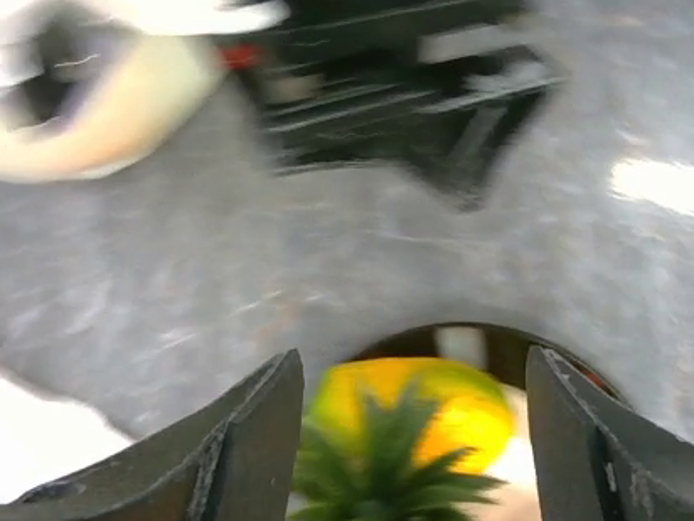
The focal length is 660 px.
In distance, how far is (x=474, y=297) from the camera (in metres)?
0.388

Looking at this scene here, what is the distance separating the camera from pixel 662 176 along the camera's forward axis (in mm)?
358

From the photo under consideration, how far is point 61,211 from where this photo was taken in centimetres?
48.1

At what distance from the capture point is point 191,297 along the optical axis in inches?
17.59

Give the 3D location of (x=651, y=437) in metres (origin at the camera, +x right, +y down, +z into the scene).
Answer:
(0.044, 0.026, 0.090)

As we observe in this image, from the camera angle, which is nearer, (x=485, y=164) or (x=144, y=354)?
(x=485, y=164)

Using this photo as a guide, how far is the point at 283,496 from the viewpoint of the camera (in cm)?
13.0

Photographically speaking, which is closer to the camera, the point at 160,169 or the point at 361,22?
the point at 361,22

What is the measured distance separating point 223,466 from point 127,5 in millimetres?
131

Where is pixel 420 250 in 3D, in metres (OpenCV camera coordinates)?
(0.045, -0.006, 0.400)

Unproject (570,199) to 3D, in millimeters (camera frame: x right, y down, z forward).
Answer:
(130, -35, 373)

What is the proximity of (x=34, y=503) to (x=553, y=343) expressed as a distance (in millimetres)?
322

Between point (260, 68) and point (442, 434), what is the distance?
205mm

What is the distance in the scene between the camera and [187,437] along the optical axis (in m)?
0.098

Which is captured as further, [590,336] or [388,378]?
[590,336]

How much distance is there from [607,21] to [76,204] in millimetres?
366

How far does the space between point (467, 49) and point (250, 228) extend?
0.866 feet

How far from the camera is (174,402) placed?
0.447m

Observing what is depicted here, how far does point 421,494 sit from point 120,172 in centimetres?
30.3

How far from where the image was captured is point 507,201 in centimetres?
38.5

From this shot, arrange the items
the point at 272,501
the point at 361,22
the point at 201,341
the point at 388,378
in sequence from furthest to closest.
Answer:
the point at 201,341
the point at 388,378
the point at 361,22
the point at 272,501

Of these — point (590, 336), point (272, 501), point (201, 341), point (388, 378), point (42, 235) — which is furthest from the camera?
point (42, 235)

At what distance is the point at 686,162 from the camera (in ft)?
1.162
